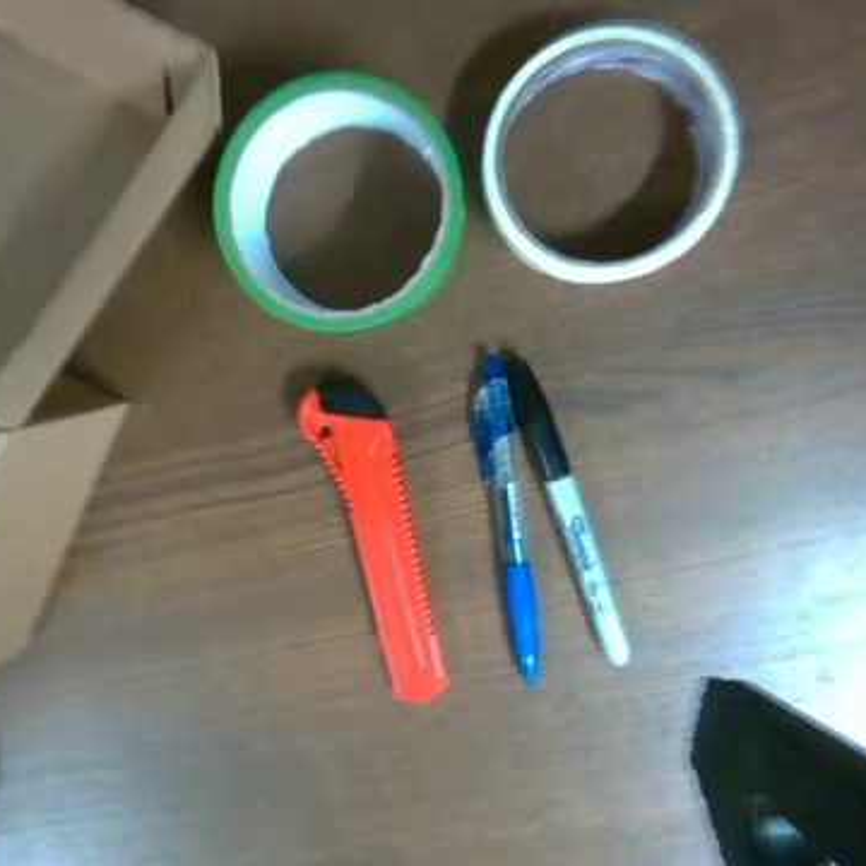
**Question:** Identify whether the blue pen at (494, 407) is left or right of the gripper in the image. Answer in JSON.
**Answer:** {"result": "right"}

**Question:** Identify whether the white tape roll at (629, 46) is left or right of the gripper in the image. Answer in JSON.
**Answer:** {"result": "right"}

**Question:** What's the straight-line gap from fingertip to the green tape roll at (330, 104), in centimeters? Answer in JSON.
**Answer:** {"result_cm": 24.7}

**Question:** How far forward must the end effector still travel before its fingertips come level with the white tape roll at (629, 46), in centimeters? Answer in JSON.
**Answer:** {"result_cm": 24.2}

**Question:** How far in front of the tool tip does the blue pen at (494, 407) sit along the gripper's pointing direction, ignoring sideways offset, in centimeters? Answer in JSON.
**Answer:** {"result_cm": 22.5}

